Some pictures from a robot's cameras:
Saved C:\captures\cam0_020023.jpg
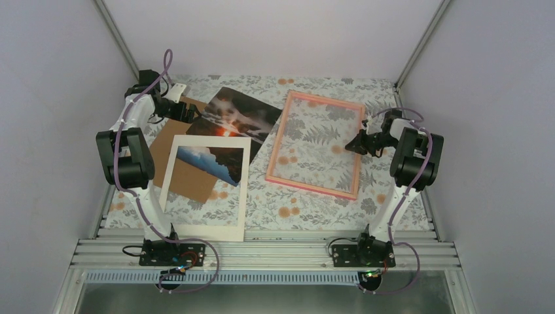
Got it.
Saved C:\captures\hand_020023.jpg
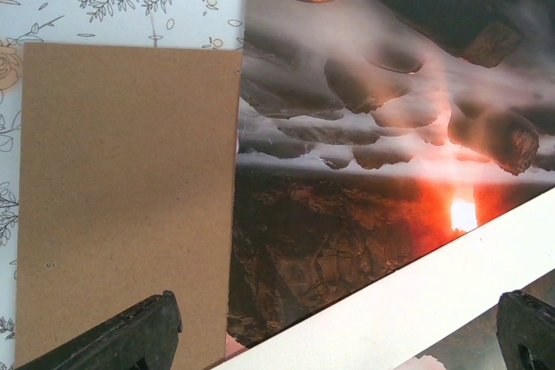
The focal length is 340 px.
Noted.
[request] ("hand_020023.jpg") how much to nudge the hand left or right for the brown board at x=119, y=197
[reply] left: 11.6cm
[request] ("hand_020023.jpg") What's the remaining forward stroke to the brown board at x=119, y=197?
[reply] about 8.9cm
